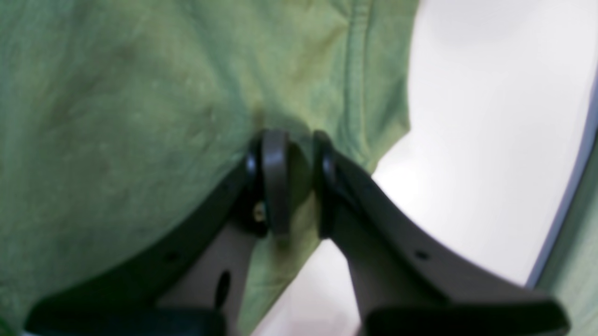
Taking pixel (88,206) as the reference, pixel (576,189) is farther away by 4.6 cm.
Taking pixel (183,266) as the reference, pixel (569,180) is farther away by 8.9 cm.
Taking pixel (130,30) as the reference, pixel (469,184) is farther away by 4.2 cm.
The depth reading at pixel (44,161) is 9.4 cm.
